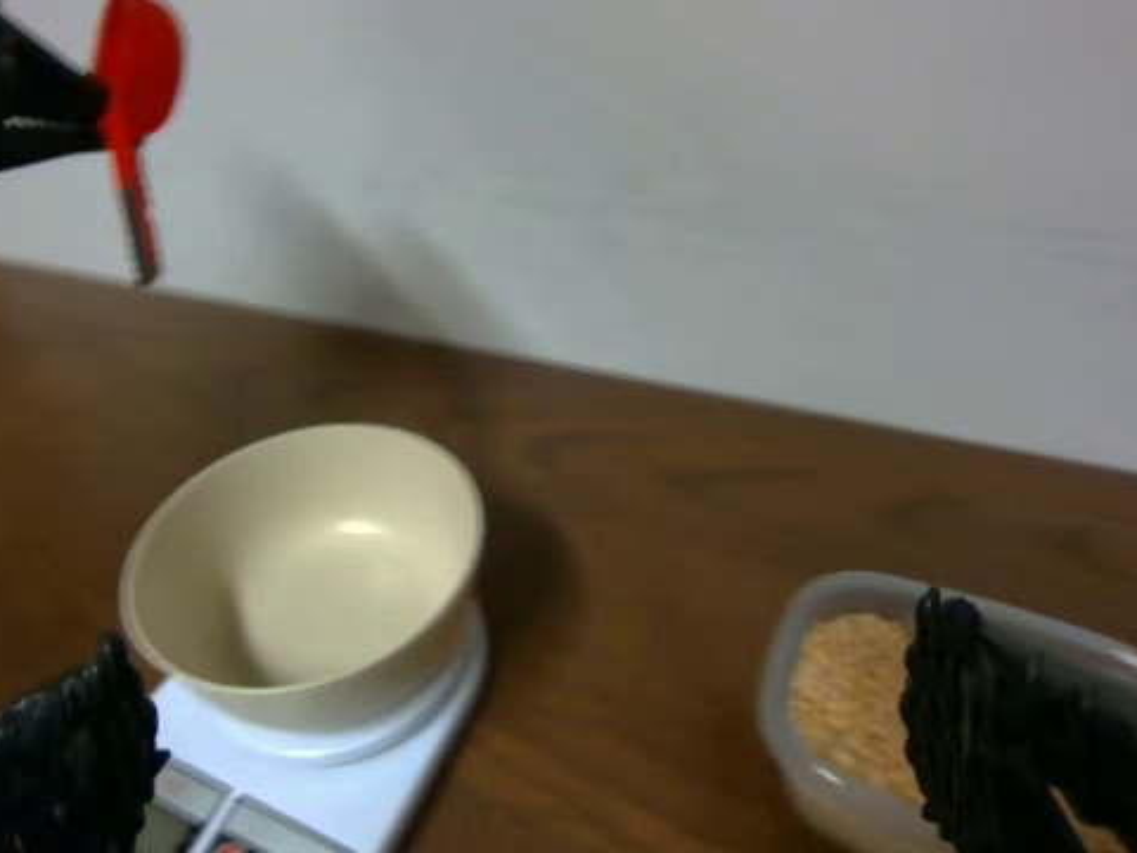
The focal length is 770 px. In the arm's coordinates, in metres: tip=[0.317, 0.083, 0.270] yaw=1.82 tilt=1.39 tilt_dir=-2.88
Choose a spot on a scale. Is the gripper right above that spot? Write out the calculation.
Scale: pixel (264, 790)
Going straight down, the gripper lands: below the image
Error right in the image ≈ -0.131 m
Error up in the image ≈ 0.134 m
Image right, in the arm's axes = (cos(yaw), sin(yaw)) = (cos(1.82), sin(1.82)) = (-0.247, 0.969)
Image up, in the arm's axes = (-sin(yaw), cos(yaw)) = (-0.969, -0.247)
Move = error right × image right + error up × image up = -0.131 × (-0.247, 0.969) + 0.134 × (-0.969, -0.247) = (-0.097, -0.160) m
Goal = tip + move = (0.317, 0.083) + (-0.097, -0.160) = (0.220, -0.077) m
Length of the move = √((-0.097)² + (-0.160)²) = 0.187 m
Lined up (within 0.02 m)? 0.187 ≥ 0.02, so no
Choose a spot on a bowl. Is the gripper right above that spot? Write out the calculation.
Bowl: pixel (294, 579)
Going straight down, the gripper lands: below the image
Error right in the image ≈ -0.136 m
Error up in the image ≈ 0.243 m
Image right, in the arm's axes = (cos(yaw), sin(yaw)) = (cos(1.82), sin(1.82)) = (-0.247, 0.969)
Image up, in the arm's axes = (-sin(yaw), cos(yaw)) = (-0.969, -0.247)
Move = error right × image right + error up × image up = -0.136 × (-0.247, 0.969) + 0.243 × (-0.969, -0.247) = (-0.202, -0.192) m
Goal = tip + move = (0.317, 0.083) + (-0.202, -0.192) = (0.115, -0.109) m
Length of the move = √((-0.202)² + (-0.192)²) = 0.279 m
Lined up (within 0.02 m)? 0.279 ≥ 0.02, so no
